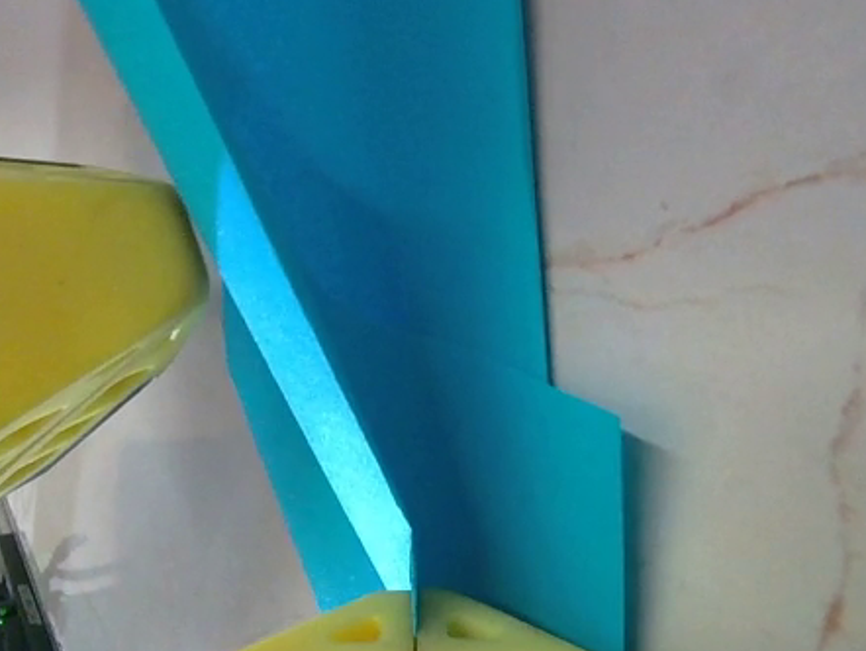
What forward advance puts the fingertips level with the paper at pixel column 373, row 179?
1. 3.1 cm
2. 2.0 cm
2
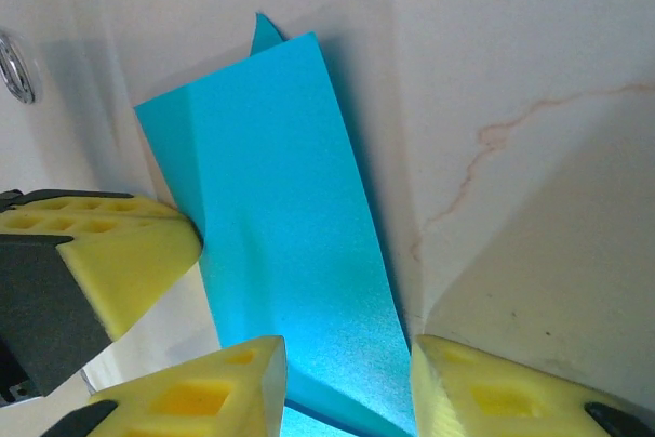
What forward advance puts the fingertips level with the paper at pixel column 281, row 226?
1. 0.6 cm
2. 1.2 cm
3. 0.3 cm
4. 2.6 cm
4
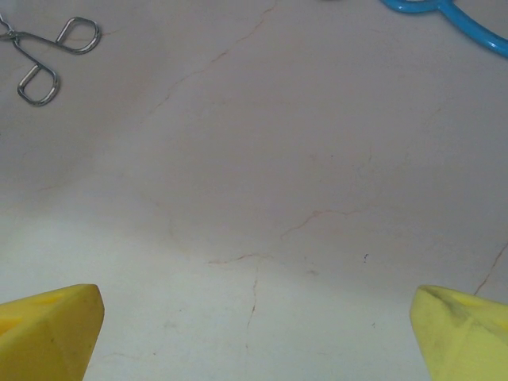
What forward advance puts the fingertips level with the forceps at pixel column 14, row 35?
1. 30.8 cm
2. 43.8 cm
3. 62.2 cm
1
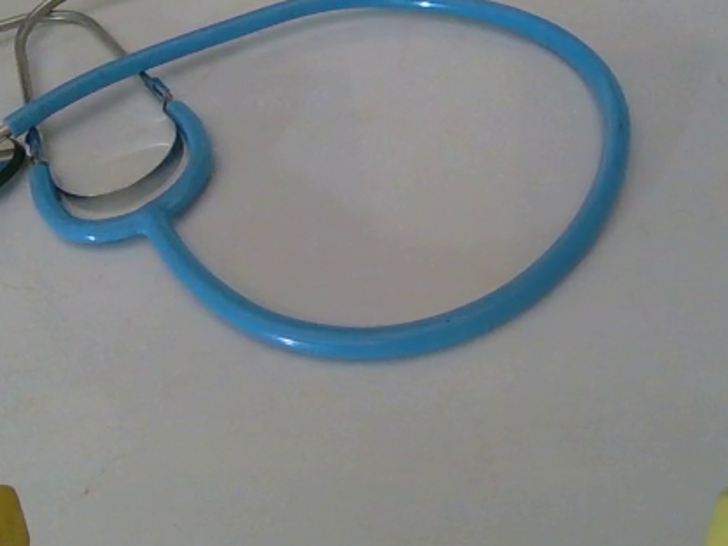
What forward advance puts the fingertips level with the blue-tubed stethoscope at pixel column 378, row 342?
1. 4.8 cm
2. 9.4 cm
2
